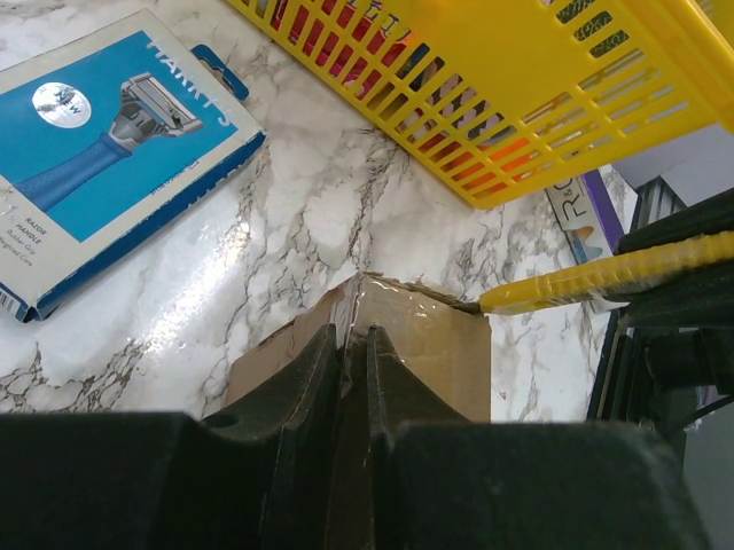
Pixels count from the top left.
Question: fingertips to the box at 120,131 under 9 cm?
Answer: no

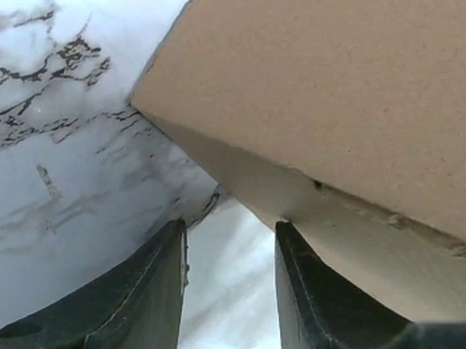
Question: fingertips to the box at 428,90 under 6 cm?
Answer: no

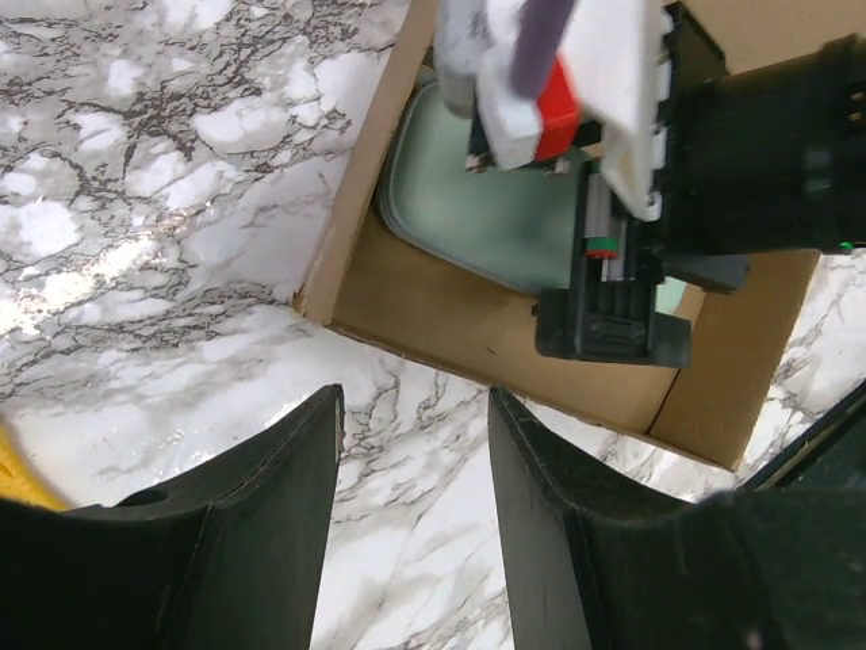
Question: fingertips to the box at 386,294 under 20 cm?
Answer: yes

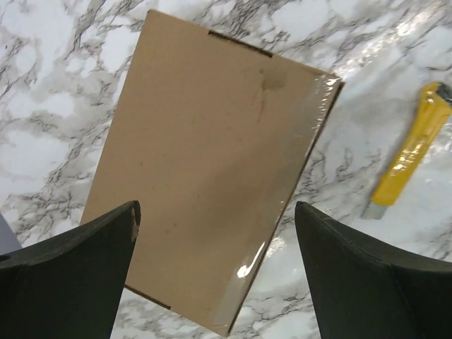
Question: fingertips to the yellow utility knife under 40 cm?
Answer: yes

